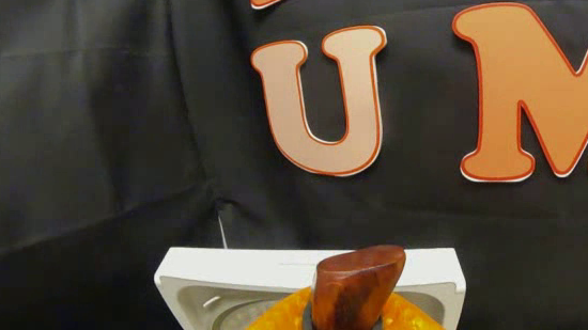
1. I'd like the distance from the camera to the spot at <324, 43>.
The spot at <324, 43> lies at roughly 0.582 metres from the camera.
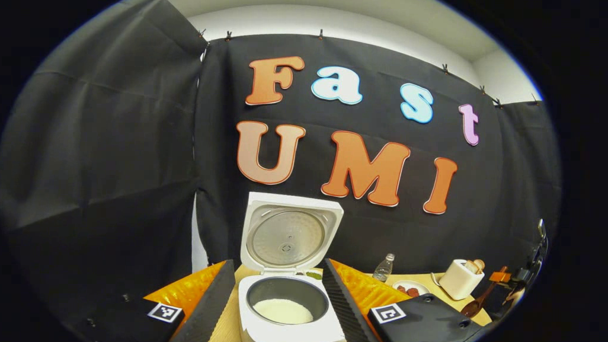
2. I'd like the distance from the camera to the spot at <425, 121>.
The spot at <425, 121> lies at roughly 0.750 metres from the camera.
